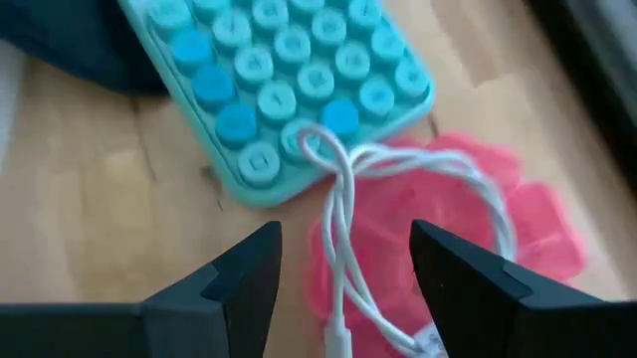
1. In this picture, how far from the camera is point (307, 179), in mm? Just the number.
138
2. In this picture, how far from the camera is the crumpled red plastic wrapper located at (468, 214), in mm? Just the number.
154
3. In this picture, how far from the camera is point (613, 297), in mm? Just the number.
161
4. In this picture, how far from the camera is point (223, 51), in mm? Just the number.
141
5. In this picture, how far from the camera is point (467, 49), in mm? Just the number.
183
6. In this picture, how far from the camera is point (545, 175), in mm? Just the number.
172
